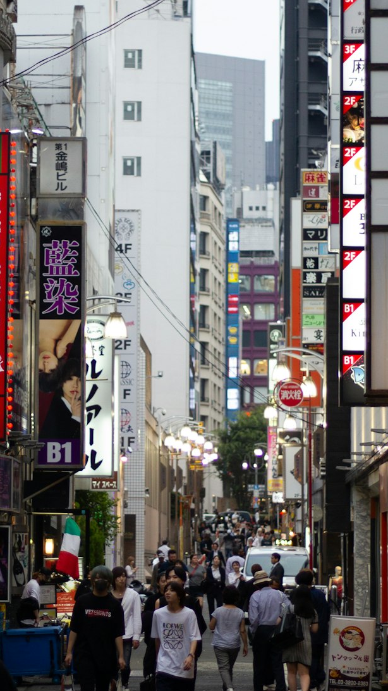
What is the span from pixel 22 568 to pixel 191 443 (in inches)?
1340

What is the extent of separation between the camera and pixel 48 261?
30757 mm

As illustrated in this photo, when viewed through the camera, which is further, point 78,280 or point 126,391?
point 126,391

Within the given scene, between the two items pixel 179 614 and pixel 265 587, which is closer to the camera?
pixel 179 614

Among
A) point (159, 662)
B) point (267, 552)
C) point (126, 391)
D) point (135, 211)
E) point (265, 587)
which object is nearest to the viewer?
point (159, 662)

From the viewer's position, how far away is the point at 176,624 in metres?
15.3

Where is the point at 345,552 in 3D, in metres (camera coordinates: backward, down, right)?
(-41.33, 5.75, 4.23)

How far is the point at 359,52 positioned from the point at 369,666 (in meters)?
13.1

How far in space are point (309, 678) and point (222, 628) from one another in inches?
82.9

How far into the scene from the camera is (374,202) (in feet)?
60.2

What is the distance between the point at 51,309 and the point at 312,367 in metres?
17.8

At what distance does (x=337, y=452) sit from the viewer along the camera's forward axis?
3831 centimetres

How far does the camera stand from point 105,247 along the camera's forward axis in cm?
6267

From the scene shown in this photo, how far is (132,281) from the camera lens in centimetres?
6133

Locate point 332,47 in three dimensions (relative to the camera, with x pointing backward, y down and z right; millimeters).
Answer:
(-50198, -9984, 4628)

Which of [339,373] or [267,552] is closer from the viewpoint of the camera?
[339,373]

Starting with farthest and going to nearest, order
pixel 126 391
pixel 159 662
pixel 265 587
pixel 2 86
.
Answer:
pixel 126 391 > pixel 2 86 > pixel 265 587 > pixel 159 662

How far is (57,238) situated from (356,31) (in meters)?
7.29

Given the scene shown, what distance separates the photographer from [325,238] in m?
52.1

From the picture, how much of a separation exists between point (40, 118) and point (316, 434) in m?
16.8

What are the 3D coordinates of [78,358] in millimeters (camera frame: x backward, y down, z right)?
(-31035, 271, -2420)

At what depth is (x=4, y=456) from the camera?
2637cm

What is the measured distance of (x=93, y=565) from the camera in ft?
129
